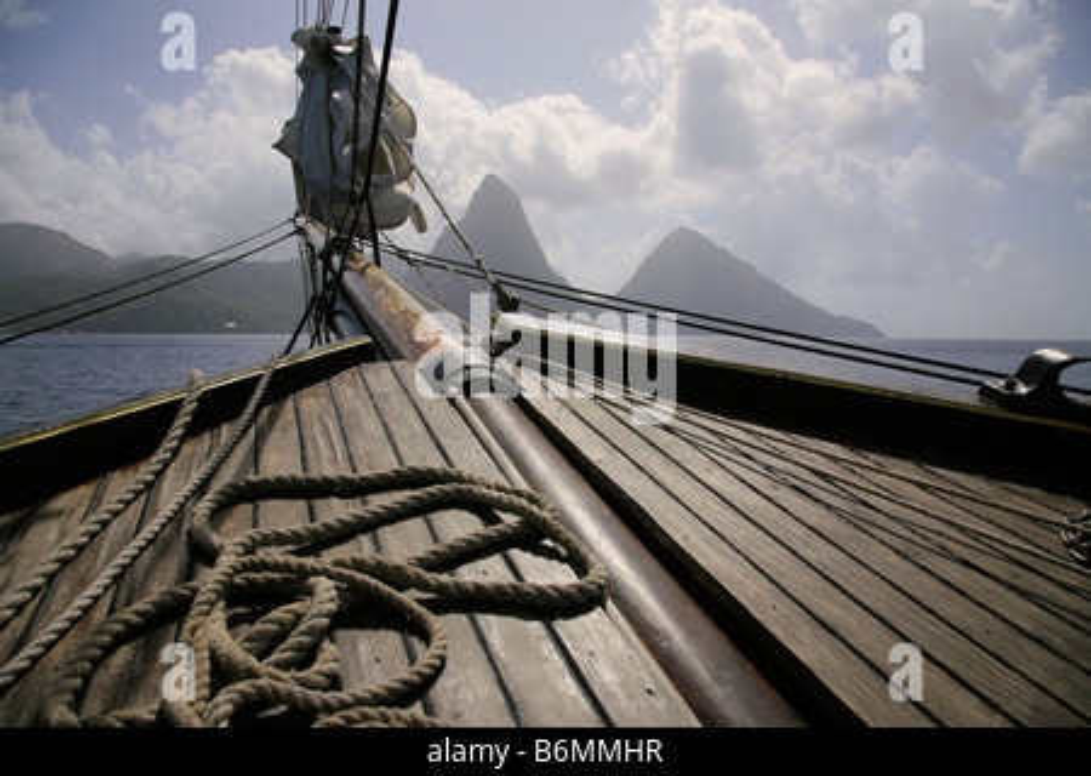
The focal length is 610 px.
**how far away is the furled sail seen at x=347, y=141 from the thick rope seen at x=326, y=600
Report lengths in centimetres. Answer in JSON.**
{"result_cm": 492.8}

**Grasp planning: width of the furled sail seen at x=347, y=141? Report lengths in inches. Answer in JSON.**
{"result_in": 43.4}

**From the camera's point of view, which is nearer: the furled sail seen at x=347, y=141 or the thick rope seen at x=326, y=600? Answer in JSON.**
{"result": "thick rope"}

